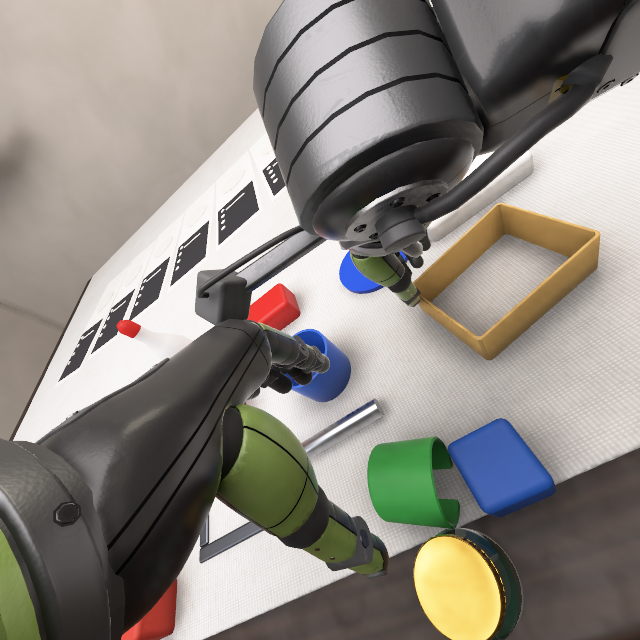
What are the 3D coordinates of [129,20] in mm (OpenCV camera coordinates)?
(-996, -1566, 1572)

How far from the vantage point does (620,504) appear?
0.657ft

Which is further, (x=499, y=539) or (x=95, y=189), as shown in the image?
(x=95, y=189)

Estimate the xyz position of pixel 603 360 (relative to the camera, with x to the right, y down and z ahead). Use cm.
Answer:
(22.4, 3.2, 23.8)

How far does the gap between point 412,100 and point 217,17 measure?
2318 millimetres

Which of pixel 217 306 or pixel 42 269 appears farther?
pixel 42 269

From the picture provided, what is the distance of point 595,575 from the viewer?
19.2cm

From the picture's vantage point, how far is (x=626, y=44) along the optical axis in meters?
0.07

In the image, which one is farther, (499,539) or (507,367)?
(507,367)

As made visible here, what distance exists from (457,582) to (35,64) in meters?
2.60

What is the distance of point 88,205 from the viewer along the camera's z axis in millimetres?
2082

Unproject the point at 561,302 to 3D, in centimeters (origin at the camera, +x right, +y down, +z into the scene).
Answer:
(22.1, -1.6, 27.6)

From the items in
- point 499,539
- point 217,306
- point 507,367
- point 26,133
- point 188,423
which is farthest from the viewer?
point 26,133

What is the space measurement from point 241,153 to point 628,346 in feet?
4.29

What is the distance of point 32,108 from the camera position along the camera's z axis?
1.70 meters

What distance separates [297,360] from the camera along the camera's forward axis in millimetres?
180

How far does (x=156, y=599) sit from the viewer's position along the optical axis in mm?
65

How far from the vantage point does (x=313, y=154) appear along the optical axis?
86 millimetres

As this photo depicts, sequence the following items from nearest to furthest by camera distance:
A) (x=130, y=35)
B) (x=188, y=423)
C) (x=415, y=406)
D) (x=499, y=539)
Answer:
(x=188, y=423)
(x=499, y=539)
(x=415, y=406)
(x=130, y=35)

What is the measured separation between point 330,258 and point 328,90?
0.43 metres

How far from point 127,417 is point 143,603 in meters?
0.04

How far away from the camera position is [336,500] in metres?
0.30

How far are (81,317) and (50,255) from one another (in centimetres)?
130.5
